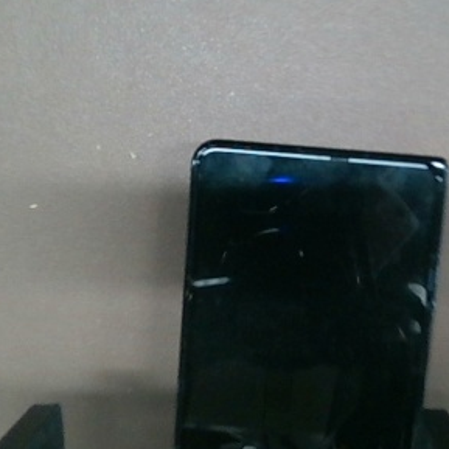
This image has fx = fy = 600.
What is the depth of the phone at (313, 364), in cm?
16.0
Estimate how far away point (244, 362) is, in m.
0.160
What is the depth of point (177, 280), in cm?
17.8
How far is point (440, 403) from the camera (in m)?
0.181
